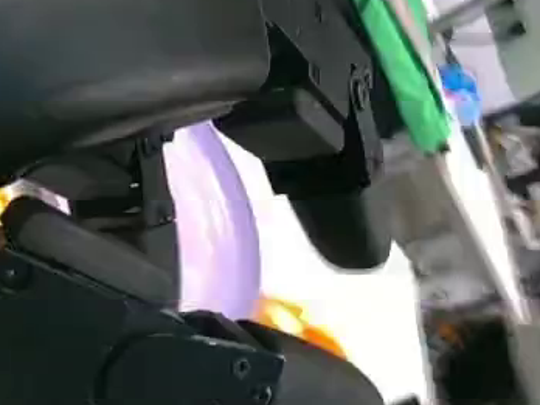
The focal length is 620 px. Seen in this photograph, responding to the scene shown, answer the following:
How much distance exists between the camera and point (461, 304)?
2663 millimetres

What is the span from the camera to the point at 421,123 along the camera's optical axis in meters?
1.075

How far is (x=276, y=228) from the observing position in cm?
57.3

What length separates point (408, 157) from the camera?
3.748ft

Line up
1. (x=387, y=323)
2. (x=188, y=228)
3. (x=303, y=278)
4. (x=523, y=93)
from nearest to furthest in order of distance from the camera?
(x=188, y=228)
(x=303, y=278)
(x=387, y=323)
(x=523, y=93)

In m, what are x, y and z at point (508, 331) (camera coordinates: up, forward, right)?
(-0.579, 2.680, 1.066)

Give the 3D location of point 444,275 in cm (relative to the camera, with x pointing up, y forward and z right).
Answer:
(-31.5, 259.4, 74.7)

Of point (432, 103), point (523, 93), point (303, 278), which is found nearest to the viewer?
point (303, 278)

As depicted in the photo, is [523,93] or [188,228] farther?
[523,93]

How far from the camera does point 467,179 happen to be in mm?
1415

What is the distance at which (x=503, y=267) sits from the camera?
147.5cm

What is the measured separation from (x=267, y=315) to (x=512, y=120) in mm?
2462

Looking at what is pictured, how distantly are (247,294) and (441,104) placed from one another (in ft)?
2.480

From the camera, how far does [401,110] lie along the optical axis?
3.505 feet

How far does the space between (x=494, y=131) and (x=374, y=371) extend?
2293 millimetres

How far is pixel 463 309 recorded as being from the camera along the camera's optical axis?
2.667 m

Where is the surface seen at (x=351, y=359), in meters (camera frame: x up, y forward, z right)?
(-0.162, 0.620, 0.084)

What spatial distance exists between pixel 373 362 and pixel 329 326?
0.351 feet

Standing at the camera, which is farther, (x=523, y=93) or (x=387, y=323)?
(x=523, y=93)

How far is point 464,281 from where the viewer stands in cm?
259.7

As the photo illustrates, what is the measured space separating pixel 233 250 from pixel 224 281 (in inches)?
1.16

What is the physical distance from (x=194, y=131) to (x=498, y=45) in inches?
50.83
